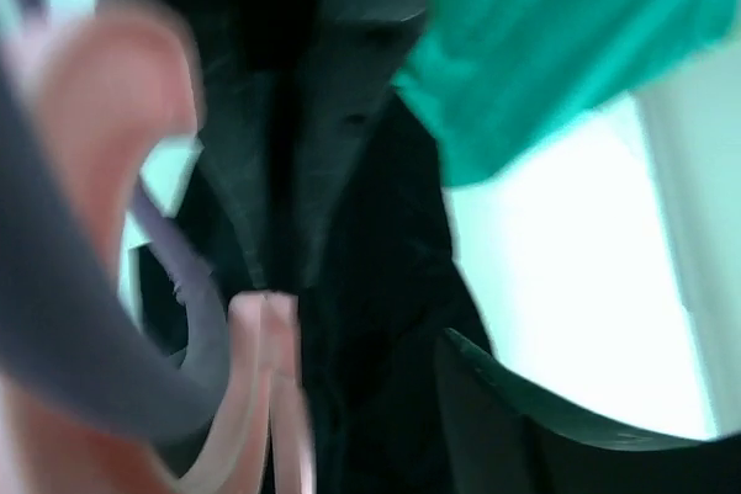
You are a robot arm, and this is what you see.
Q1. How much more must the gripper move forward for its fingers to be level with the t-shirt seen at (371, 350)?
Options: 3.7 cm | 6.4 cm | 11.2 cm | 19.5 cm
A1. 11.2 cm

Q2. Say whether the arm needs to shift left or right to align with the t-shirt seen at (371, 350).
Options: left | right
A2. right

